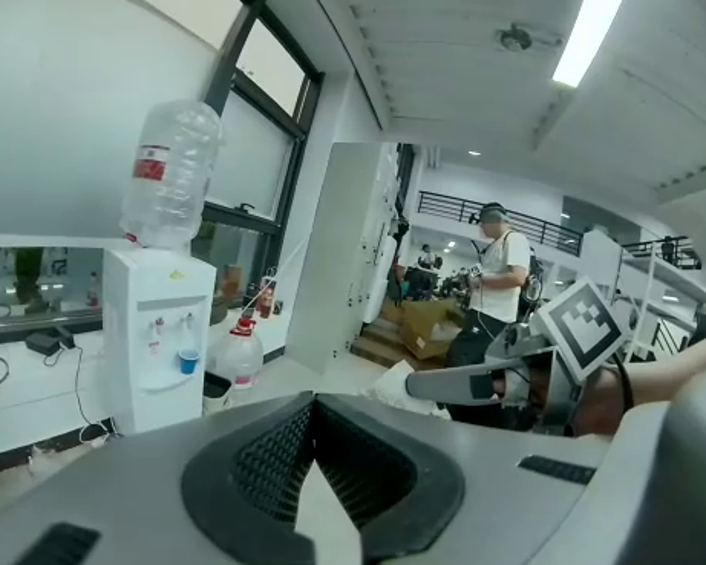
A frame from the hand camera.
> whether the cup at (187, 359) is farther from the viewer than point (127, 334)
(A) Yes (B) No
A
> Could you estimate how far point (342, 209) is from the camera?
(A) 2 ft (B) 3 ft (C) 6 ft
C
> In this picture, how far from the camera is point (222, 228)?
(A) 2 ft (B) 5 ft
B
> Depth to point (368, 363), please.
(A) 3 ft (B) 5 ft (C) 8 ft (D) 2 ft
C
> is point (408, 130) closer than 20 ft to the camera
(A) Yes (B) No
A
